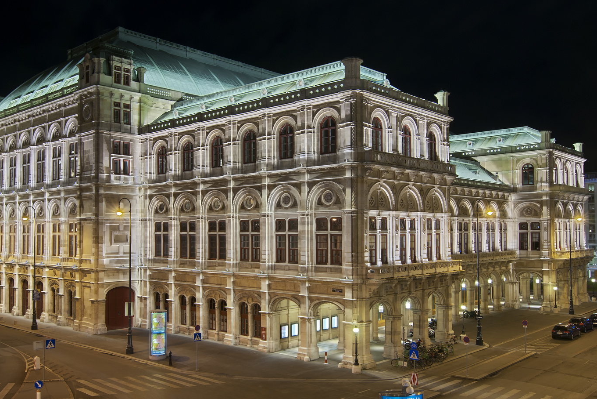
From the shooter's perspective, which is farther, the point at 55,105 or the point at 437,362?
the point at 55,105

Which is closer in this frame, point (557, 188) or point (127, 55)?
point (127, 55)

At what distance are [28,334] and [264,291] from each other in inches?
941

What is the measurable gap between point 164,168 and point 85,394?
26126 millimetres

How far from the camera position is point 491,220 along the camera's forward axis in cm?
6552

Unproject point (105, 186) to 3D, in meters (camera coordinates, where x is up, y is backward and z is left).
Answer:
(1.22, -49.66, 18.15)

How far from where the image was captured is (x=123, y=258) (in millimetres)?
50930

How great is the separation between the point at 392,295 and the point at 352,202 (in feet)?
24.6

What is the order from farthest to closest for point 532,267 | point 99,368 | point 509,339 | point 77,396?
point 532,267 > point 509,339 > point 99,368 > point 77,396

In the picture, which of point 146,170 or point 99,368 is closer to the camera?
point 99,368

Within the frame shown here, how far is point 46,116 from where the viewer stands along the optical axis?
56937 mm

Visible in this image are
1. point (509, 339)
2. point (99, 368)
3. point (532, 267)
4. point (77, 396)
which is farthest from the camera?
point (532, 267)

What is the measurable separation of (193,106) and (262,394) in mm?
30575

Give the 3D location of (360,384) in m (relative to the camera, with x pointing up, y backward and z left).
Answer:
(-11.04, -31.90, -3.70)

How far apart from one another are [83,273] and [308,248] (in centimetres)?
2406

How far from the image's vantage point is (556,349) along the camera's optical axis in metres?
42.7

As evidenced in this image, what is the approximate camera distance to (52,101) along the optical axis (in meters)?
55.2

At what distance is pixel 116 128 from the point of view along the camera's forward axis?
51.1m

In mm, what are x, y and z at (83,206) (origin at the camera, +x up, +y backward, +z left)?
(-651, -50898, 20754)

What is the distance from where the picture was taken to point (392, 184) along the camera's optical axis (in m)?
39.9

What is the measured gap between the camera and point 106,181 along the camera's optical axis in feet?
164

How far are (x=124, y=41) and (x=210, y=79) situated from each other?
1028 cm

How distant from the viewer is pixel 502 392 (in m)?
30.7
